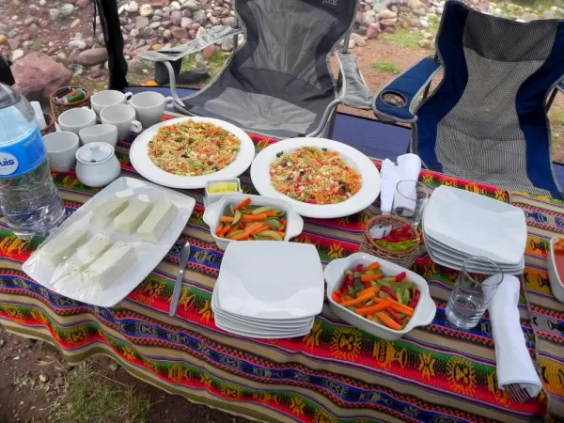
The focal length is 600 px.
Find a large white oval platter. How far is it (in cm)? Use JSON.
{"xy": [318, 209], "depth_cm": 130.9}
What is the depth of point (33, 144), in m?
1.134
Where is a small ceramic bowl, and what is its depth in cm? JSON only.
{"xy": [387, 269], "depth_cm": 113.6}
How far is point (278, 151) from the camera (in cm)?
148.8
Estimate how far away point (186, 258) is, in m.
1.210
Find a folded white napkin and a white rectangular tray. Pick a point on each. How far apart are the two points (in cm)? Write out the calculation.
Folded white napkin: pixel (511, 339), depth ≈ 106.9 cm
White rectangular tray: pixel (140, 247), depth ≈ 119.3 cm
Gap in the image plane ≈ 70.5 cm
Depth gap = 119.3 − 106.9 = 12.4 cm
Straight-line distance = √(gap in the image plane² + depth gap²) = √(70.5² + 12.4²) = 71.6 cm
